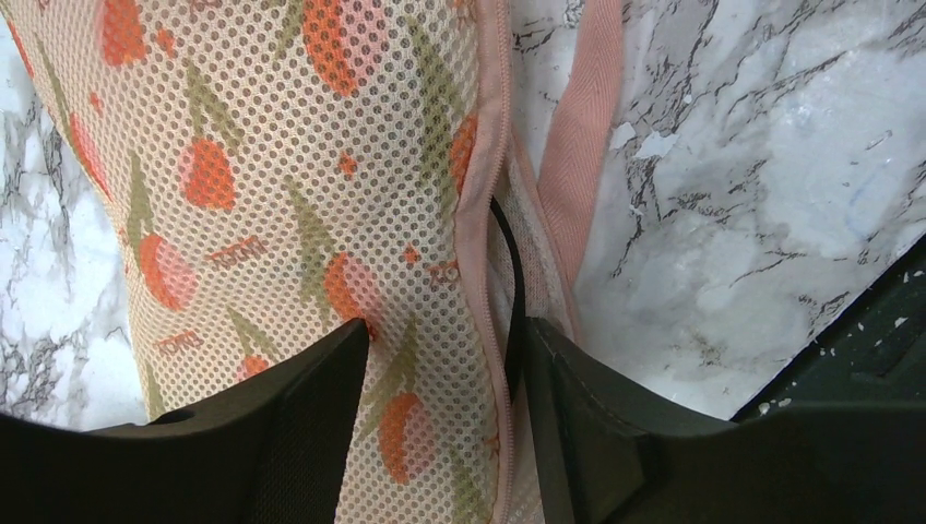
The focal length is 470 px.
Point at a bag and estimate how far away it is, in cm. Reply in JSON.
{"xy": [284, 128], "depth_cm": 12.3}
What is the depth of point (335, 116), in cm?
11.9
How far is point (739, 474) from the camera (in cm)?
4.1
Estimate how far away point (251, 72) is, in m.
0.119
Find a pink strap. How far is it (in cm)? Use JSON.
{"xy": [580, 126], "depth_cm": 14.5}
